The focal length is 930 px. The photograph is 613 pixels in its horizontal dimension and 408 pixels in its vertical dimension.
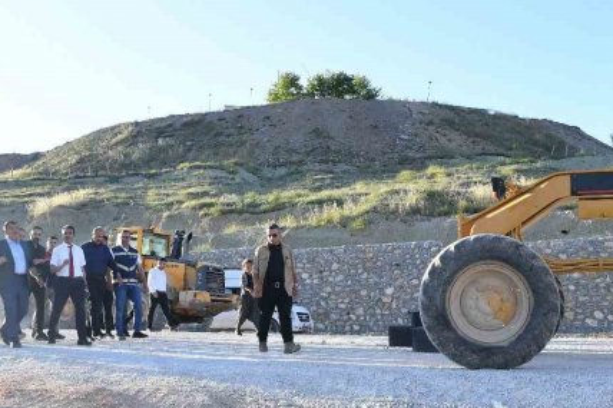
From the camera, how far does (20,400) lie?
6898 millimetres

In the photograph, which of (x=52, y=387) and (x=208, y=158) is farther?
(x=208, y=158)

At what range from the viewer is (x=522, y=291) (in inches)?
339

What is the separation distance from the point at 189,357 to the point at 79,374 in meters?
2.50

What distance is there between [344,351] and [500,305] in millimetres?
4308

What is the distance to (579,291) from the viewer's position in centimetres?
2046

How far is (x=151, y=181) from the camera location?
5428cm

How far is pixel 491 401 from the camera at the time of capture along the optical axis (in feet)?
21.1

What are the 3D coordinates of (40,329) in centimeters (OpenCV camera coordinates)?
(-427, 203, 1496)

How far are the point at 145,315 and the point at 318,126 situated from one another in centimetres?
5121

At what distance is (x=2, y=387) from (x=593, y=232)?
23.1 meters

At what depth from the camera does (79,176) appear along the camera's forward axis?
57.6m

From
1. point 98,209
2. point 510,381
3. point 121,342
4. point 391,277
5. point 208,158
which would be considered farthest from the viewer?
point 208,158

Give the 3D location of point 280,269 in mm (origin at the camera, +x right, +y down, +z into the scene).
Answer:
(-332, 826, 11623)

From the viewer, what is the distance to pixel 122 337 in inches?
595

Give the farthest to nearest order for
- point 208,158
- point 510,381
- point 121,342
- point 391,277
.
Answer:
point 208,158, point 391,277, point 121,342, point 510,381

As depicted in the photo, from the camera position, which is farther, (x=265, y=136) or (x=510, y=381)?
(x=265, y=136)

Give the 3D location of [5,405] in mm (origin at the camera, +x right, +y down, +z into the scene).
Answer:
(-2173, 1456, 6708)

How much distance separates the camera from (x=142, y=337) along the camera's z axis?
15.7 meters

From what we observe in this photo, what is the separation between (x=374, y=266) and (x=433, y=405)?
17275 mm

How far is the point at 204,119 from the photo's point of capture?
75.3m

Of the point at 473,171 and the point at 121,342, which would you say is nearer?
the point at 121,342

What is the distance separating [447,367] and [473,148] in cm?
6098
